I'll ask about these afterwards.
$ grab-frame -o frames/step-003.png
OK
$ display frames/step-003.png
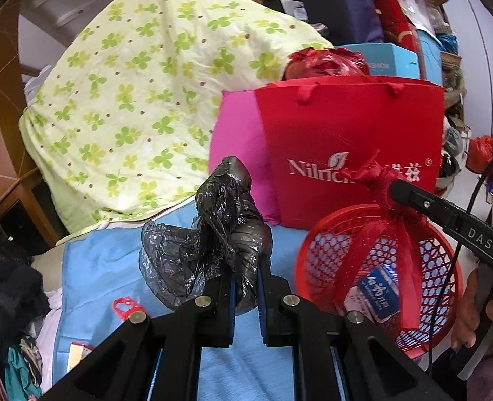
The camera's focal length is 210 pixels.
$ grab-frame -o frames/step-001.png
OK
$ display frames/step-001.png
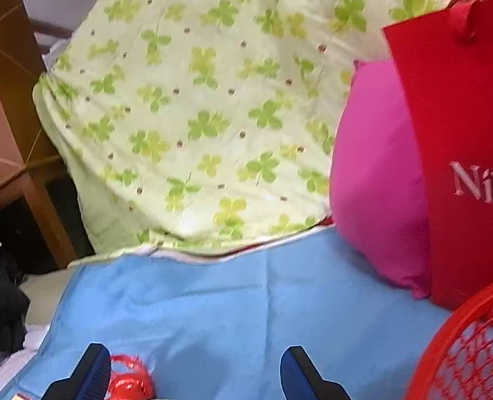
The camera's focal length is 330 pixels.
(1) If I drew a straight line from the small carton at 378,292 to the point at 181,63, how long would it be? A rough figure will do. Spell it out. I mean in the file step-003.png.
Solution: ninety-four centimetres
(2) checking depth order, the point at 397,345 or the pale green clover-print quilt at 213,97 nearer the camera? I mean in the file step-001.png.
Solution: the point at 397,345
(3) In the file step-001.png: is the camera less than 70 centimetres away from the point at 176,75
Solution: no
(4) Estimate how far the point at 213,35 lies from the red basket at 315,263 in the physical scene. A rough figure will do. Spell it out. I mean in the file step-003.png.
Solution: seventy-eight centimetres
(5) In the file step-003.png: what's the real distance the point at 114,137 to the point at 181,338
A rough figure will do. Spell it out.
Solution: one hundred five centimetres
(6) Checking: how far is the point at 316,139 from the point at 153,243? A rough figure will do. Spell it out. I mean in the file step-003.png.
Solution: twenty-eight centimetres
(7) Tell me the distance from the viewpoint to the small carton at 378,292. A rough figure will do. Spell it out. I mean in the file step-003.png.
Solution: twenty-six centimetres
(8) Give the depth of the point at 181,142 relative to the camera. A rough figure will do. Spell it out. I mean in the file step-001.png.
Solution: one hundred three centimetres
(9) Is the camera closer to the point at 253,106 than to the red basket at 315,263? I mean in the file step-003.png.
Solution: no
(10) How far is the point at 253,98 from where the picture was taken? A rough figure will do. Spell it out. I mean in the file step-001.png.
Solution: one hundred centimetres
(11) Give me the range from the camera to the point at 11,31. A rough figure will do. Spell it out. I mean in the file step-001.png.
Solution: one hundred centimetres
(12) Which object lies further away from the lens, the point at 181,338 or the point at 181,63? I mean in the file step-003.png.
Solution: the point at 181,63
